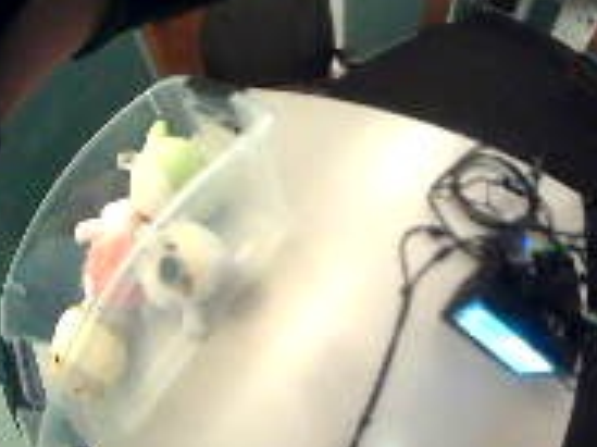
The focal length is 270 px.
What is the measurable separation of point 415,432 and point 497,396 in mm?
111

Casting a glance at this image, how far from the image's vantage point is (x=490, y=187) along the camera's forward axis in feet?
1.136

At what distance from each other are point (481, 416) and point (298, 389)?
220 mm

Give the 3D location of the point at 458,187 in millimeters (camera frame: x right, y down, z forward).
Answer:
(227, -59, 339)

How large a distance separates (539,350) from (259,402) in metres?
0.298

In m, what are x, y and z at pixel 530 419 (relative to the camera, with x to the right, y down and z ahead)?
(0.274, 0.235, 0.173)

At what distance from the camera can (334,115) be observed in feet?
1.578

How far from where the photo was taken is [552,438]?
144 mm

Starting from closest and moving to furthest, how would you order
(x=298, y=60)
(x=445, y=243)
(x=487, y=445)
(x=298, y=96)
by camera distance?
(x=487, y=445) → (x=445, y=243) → (x=298, y=96) → (x=298, y=60)

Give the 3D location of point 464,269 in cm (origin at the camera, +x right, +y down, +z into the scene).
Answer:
(21.3, 5.5, 29.5)

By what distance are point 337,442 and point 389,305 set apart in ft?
0.568

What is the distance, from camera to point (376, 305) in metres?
0.295

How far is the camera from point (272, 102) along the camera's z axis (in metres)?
0.541

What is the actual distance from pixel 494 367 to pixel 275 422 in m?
0.269

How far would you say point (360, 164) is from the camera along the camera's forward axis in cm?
40.9

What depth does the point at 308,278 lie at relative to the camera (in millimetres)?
326

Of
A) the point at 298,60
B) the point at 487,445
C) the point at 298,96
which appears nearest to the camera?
the point at 487,445

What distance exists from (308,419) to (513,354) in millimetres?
233

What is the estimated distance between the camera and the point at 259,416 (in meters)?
0.250

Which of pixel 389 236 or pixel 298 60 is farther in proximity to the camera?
pixel 298 60

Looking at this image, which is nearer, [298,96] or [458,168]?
[458,168]

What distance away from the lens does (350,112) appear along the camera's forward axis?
1.578 feet

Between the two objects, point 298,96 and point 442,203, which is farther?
point 298,96
